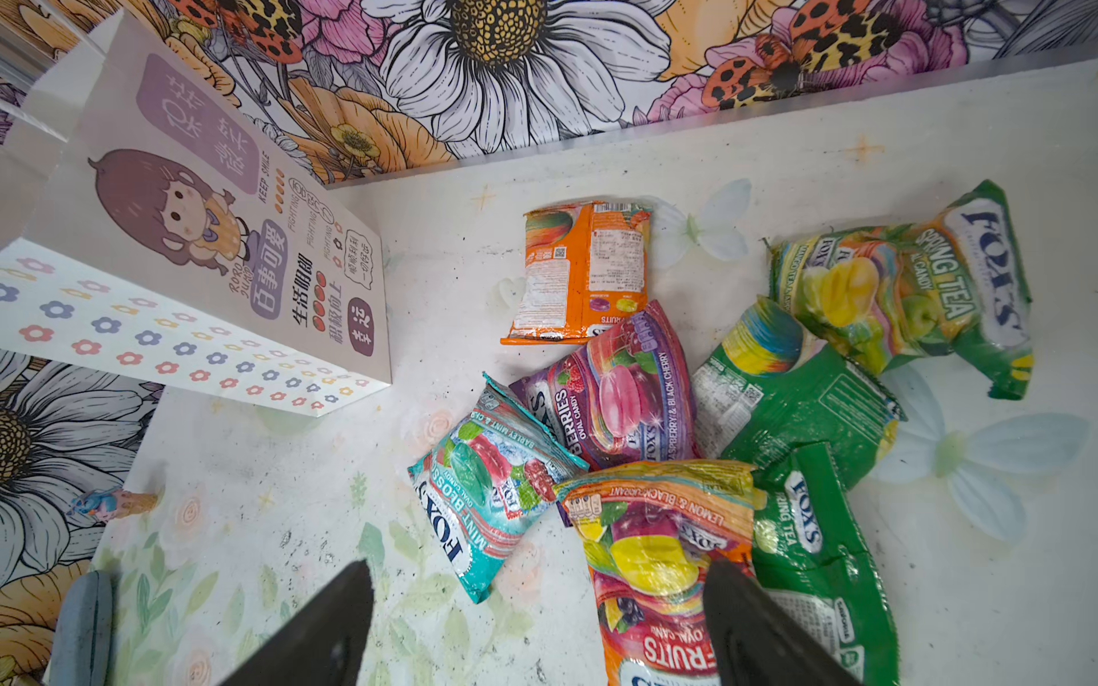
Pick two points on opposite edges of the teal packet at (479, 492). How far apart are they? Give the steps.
Physical size: about 13.2 cm
Edge pixels: (440, 542), (538, 421)
Size in pixels = sqrt((538 - 440)^2 + (542 - 421)^2) = 156 px
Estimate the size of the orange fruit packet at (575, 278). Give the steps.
Physical size: about 13.7 cm
Edge pixels: (573, 343), (578, 203)
Size in pixels = sqrt((578 - 573)^2 + (343 - 203)^2) = 140 px
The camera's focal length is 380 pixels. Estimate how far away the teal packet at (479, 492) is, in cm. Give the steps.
Depth = focal length * physical size / size in pixels = 380 * 13.2 / 156 = 32.2 cm
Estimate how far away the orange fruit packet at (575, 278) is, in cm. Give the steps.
Depth = focal length * physical size / size in pixels = 380 * 13.7 / 140 = 37.2 cm
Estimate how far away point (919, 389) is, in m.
0.267
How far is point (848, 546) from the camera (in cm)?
22.5
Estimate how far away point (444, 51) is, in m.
0.405
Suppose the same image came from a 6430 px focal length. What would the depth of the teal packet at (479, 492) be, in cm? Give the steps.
Depth = focal length * physical size / size in pixels = 6430 * 13.2 / 156 = 544.1 cm
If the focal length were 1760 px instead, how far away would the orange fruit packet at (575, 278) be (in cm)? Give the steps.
Depth = focal length * physical size / size in pixels = 1760 * 13.7 / 140 = 172.2 cm
